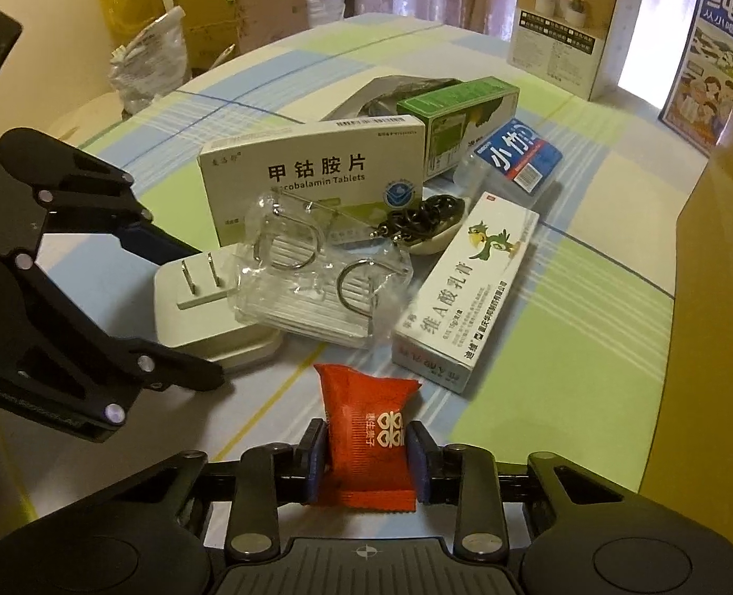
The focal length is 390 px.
1. Camera distance of the bench at (604, 340) in centimeters? Number only.
19.7
2. Depth of the red packet at (367, 435) from the viewer in centimeters? Number only.
12.8
3. Out of the spot at pixel (182, 236) and the spot at pixel (219, 419), which one is the farther away?
spot at pixel (182, 236)
4. Who's farther from the camera here, the spot at pixel (653, 106) or the spot at pixel (416, 142)?
spot at pixel (653, 106)
5. Is the camera more than 40 cm away from the spot at pixel (530, 267)?
no
6. What's the depth to the spot at pixel (533, 188) in centimeters? Number only.
23.2
7. In this picture, how far from the camera is the spot at pixel (190, 362) in centimeters? Number only.
15.6
